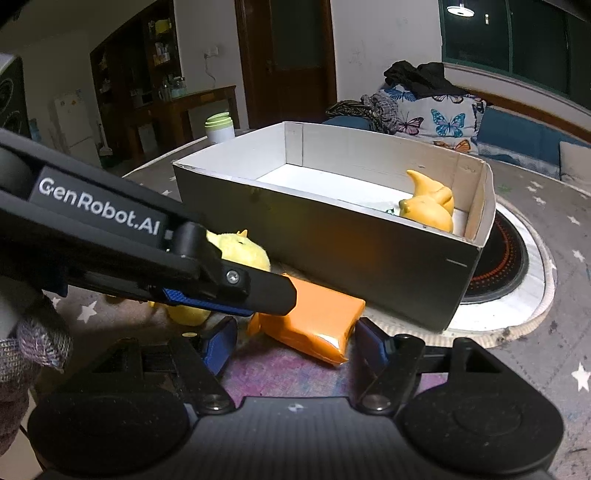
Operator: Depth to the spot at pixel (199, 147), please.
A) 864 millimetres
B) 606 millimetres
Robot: B)
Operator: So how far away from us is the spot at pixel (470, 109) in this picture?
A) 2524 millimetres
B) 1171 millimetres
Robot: B)
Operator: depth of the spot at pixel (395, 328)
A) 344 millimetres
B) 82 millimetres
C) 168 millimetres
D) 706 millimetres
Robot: C)
